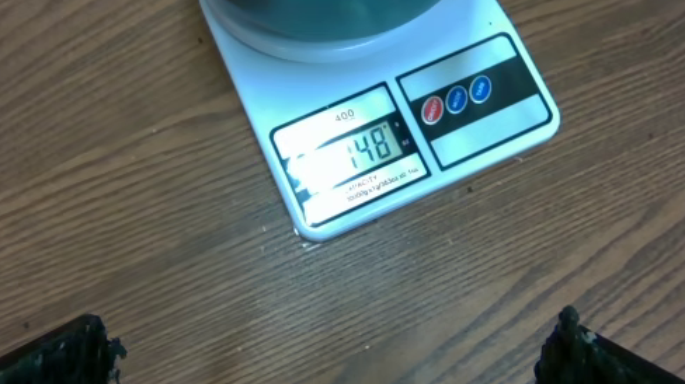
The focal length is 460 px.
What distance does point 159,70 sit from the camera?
26.8cm

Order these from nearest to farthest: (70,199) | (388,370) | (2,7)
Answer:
(388,370), (70,199), (2,7)

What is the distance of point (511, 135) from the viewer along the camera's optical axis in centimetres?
23.8

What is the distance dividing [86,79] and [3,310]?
0.14 meters

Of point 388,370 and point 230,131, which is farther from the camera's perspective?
point 230,131

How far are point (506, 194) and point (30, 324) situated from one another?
0.846ft

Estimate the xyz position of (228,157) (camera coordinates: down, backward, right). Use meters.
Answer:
(-0.019, -0.253, -0.064)

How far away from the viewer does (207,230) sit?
24.3 centimetres

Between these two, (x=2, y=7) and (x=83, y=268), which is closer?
(x=83, y=268)

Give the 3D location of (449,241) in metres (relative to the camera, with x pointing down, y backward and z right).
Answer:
(0.026, -0.240, 0.056)

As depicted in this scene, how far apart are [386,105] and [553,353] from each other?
0.535 feet

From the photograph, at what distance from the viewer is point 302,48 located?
226mm

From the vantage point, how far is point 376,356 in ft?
0.74

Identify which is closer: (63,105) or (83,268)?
(83,268)

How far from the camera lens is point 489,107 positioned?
24.0 centimetres

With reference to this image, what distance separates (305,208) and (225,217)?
48 millimetres

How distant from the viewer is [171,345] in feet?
0.75

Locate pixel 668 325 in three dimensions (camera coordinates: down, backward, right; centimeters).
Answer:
(6.6, -22.8, 16.2)

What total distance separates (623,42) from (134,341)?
12.59 inches

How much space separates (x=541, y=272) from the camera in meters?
0.23

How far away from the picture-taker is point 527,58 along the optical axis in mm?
245

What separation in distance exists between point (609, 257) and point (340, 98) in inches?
6.37

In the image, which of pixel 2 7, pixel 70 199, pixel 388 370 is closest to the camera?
pixel 388 370
